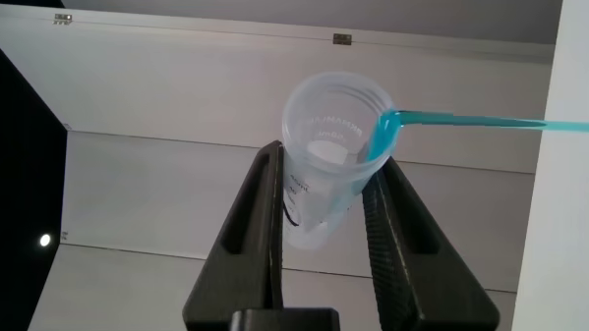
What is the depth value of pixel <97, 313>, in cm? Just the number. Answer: 107.9
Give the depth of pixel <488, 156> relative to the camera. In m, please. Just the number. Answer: 0.979
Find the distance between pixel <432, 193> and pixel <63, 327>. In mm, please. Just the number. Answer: 1331
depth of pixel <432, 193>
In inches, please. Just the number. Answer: 40.7
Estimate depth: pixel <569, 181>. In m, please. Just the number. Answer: 0.279
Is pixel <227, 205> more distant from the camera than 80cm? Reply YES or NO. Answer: YES
